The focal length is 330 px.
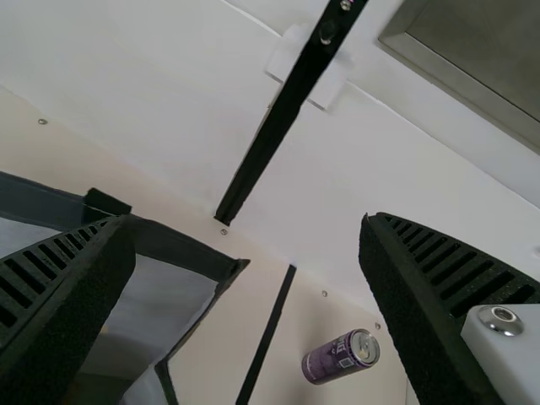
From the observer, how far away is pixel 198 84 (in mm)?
521

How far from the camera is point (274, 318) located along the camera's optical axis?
640 millimetres

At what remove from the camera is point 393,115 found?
17.70 inches

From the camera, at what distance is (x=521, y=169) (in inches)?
22.39

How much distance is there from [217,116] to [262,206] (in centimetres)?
19.4

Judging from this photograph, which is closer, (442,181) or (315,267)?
(442,181)

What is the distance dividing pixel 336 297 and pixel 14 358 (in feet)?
2.37

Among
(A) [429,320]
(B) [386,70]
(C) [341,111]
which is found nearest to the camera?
(A) [429,320]

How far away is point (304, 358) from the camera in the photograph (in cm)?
61.3

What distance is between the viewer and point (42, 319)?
67mm

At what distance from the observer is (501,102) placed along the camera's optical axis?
0.52 metres

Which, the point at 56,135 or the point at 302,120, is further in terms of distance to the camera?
the point at 56,135

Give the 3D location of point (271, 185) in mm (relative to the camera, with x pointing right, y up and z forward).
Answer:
(1, 30, 604)

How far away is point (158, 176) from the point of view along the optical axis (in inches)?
27.34

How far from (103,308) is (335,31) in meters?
0.39

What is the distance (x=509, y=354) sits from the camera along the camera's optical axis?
54 mm

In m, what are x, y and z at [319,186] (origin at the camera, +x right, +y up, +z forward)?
(0.084, 0.026, 0.571)

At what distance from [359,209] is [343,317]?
0.27 metres

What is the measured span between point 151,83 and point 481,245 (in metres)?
0.61

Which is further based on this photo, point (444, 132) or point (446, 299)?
point (444, 132)

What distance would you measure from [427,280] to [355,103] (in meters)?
0.41

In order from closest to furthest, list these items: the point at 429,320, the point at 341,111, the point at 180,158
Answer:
the point at 429,320 < the point at 341,111 < the point at 180,158

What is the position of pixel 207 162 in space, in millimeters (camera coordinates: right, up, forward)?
(-119, 74, 622)
